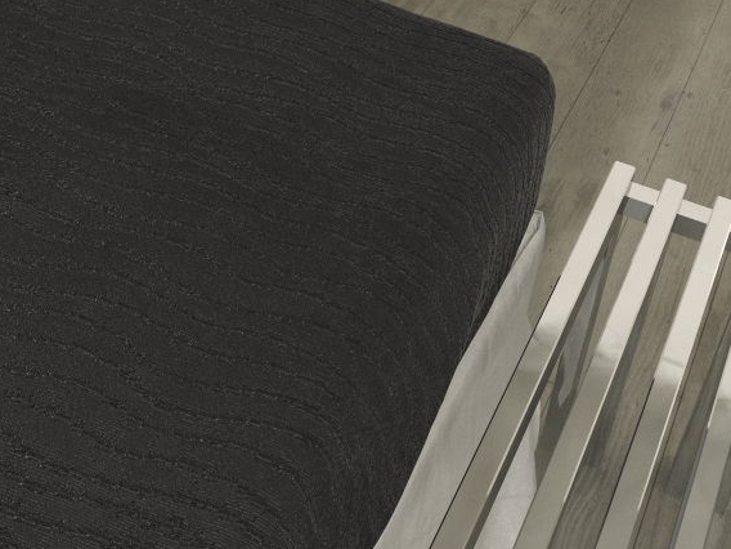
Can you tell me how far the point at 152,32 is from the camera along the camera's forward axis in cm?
116

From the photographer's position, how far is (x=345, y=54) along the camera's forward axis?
1152mm

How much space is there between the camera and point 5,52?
1.13 meters

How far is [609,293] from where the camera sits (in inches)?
79.1

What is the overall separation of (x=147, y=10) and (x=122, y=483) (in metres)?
0.54

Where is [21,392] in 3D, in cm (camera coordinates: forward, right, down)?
(86, -23, 8)

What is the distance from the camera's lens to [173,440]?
840 mm

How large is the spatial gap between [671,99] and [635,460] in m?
1.49

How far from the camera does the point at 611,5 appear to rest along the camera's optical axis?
2.65 meters

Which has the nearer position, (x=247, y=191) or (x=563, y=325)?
(x=247, y=191)

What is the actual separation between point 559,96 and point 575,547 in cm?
109

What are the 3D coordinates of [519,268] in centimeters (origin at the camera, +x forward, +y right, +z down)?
(131, 18, -1)

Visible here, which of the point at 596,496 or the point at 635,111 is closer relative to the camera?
the point at 596,496

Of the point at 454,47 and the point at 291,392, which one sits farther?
the point at 454,47

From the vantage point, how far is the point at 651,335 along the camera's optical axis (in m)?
1.94

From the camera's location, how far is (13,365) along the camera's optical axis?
2.88 ft

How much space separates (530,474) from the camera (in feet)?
5.20

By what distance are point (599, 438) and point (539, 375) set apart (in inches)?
22.7

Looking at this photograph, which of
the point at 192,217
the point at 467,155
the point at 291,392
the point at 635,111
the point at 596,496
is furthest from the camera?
the point at 635,111

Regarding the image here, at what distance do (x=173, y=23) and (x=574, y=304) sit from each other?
51cm

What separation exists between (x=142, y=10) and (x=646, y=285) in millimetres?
605

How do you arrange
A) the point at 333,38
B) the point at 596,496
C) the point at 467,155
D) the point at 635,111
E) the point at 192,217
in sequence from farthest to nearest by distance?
the point at 635,111, the point at 596,496, the point at 333,38, the point at 467,155, the point at 192,217

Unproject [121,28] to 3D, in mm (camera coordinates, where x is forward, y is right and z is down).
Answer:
(1163, -230, -239)
